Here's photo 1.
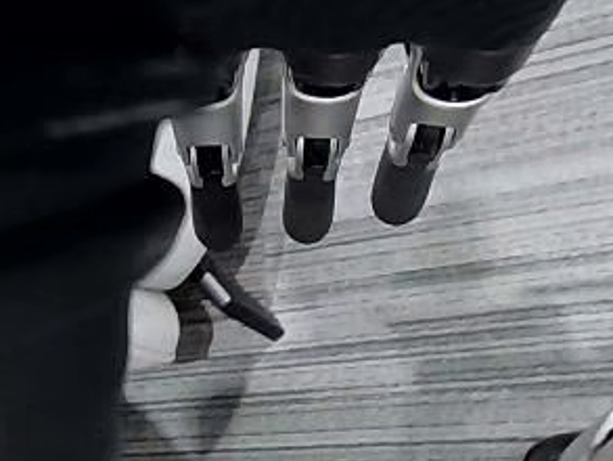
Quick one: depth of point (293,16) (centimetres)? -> 7
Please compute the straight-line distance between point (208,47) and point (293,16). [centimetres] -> 1
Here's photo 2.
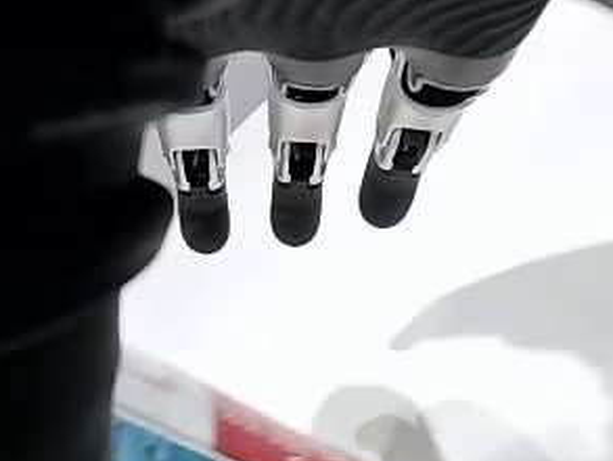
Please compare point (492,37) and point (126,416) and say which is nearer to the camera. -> point (492,37)
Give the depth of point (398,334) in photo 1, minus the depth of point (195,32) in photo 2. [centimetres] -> 53
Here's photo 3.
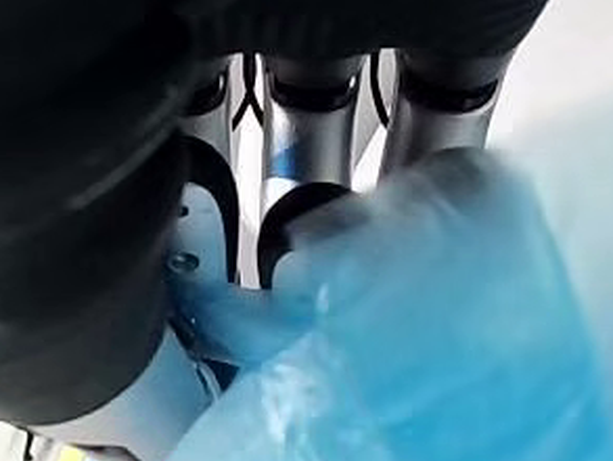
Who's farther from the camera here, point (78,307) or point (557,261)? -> point (557,261)
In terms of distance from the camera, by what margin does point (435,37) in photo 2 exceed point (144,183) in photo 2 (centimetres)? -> 2
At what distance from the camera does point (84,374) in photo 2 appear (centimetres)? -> 6
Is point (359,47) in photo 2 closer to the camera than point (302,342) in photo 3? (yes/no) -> yes
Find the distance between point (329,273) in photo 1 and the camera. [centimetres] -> 64
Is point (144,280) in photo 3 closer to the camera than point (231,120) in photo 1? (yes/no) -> yes
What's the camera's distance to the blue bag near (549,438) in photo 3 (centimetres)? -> 11
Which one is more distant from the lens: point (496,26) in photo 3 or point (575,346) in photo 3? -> point (575,346) in photo 3
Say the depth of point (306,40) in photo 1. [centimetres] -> 7
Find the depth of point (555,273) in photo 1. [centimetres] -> 57
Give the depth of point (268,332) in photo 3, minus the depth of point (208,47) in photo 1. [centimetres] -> 4
